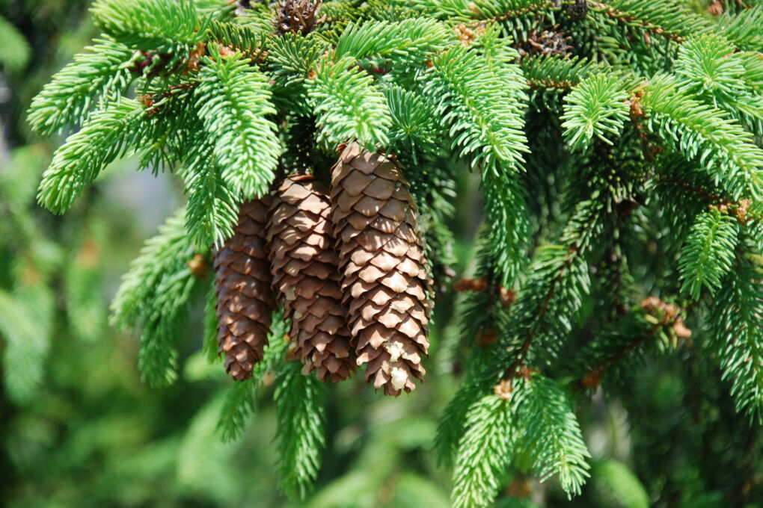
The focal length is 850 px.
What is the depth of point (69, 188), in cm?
39.9
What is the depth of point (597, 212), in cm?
46.7
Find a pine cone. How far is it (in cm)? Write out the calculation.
Pixel: (381, 269)
Endpoints: (356, 143), (399, 392)
Size in pixels = sqrt((399 - 356)^2 + (392 - 143)^2) = 253 px
Real size: about 12.0 cm
Depth = focal length * real size / size in pixels = 850 * 12.0 / 253 = 40.3 cm
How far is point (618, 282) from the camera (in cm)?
51.9
